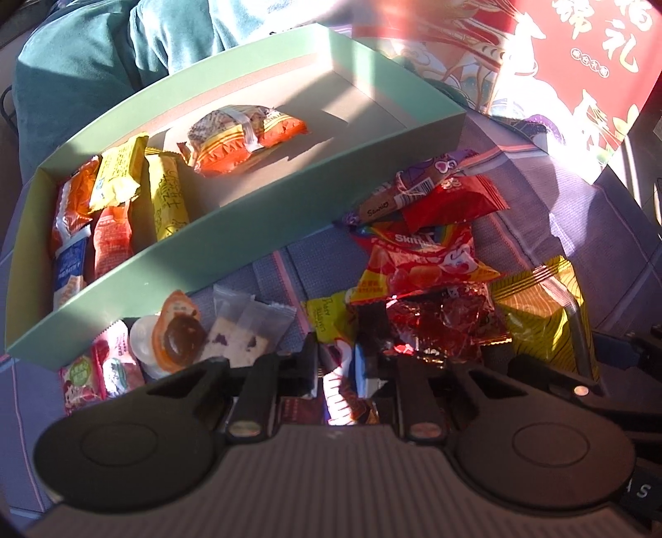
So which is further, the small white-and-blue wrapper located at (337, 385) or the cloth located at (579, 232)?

The cloth

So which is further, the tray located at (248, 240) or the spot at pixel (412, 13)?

The spot at pixel (412, 13)

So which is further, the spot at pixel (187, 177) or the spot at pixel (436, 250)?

The spot at pixel (187, 177)

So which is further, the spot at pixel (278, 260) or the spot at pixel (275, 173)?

The spot at pixel (275, 173)

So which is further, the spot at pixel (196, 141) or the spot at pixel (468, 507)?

The spot at pixel (196, 141)

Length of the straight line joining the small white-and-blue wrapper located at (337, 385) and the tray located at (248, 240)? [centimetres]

Roughly 9.7 centimeters

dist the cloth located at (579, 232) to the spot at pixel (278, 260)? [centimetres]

Roughly 24.0 centimeters

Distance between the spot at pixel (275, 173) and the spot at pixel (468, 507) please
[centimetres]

Roughly 23.6 centimeters

